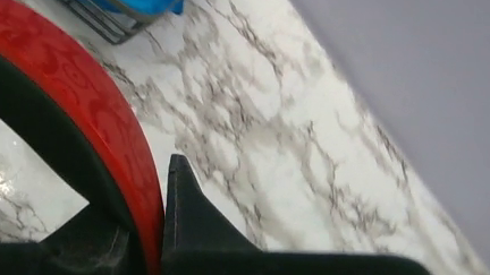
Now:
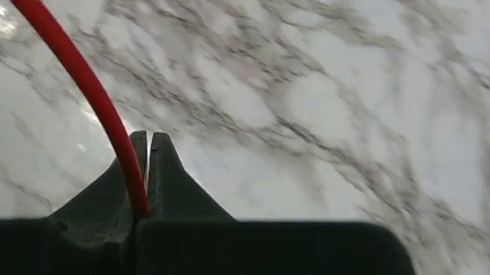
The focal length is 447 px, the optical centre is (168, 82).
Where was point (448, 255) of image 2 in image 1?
out of view
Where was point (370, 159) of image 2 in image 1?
out of view
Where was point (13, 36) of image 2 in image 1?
out of view
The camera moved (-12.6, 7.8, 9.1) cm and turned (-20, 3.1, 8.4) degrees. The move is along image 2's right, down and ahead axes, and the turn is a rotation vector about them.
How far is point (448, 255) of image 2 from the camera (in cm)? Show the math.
Same point in image 1: out of view, so can't triangulate
Depth ≈ 37.3 cm
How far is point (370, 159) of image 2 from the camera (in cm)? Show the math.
Same point in image 1: out of view, so can't triangulate
Depth ≈ 34.6 cm
